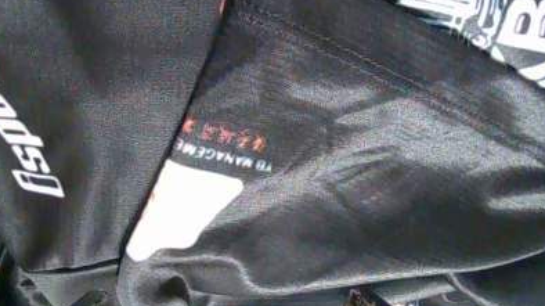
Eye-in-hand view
Query: Please report the distance between the lens and point (61, 11). Reply in plain English.
Result: The z-distance from the camera to point (61, 11) is 10.6 centimeters.
Query: From this vantage point, how far off is point (122, 154)? Reply in plain English.
Result: Looking through the camera, point (122, 154) is about 12.5 centimeters away.
Query: Please tell me the depth of point (87, 143) as seen from the camera. Reply in plain English.
Result: Looking through the camera, point (87, 143) is about 12.2 centimeters away.
Query: please estimate depth for point (90, 32)
Reply in plain English.
Result: The depth of point (90, 32) is 11.0 centimeters.
Query: Along the viewing direction, how far away is point (104, 6)? Reply in plain English.
Result: Point (104, 6) sits 10.8 centimeters from the camera.
